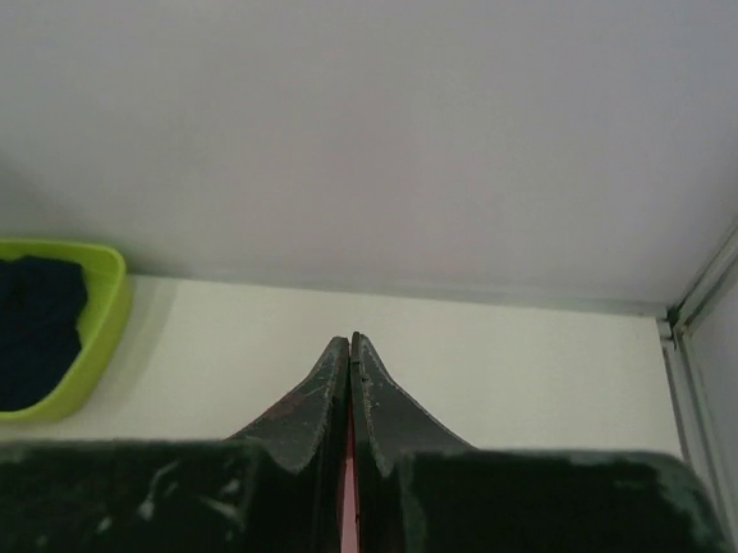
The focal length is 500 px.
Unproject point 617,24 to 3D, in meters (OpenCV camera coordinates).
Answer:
(0.210, -0.212, 0.422)

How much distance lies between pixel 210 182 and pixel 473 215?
0.338 m

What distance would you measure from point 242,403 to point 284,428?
24.46 inches

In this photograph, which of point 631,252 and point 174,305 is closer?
point 631,252

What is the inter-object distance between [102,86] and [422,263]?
0.447 meters

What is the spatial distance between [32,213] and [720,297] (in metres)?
0.982

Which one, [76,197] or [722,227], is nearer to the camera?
[722,227]

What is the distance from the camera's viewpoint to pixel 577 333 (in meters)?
0.687

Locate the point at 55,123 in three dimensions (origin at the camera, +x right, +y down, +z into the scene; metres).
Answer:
(-0.384, -0.187, 0.604)

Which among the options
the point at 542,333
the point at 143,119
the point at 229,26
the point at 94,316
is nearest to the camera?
the point at 229,26

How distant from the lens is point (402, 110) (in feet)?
1.698

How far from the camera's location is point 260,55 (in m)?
0.491

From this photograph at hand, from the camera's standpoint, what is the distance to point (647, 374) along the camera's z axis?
64.4 cm

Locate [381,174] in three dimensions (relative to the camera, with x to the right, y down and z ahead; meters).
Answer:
(0.015, -0.120, 0.591)

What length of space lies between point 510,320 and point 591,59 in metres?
0.365

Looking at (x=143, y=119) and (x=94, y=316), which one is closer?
(x=143, y=119)

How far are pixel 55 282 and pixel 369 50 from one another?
2.020ft

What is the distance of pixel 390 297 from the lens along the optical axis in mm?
747

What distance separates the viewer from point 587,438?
1.973 ft

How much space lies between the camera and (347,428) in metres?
0.085

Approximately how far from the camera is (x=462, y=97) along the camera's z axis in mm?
496

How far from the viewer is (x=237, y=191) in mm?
650

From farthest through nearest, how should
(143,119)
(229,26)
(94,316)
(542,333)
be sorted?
(94,316) > (542,333) > (143,119) > (229,26)
